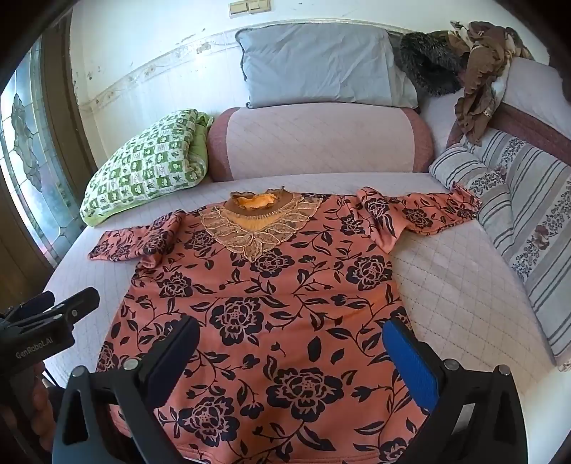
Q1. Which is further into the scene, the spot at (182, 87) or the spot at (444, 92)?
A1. spot at (182, 87)

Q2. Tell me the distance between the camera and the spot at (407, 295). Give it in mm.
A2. 254

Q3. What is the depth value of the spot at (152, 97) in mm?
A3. 829

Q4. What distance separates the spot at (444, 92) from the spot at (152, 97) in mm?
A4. 1292

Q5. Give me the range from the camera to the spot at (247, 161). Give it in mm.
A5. 697

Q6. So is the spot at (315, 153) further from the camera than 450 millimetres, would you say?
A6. Yes.

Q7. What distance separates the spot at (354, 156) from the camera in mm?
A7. 668

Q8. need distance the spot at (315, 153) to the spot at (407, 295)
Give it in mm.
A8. 543

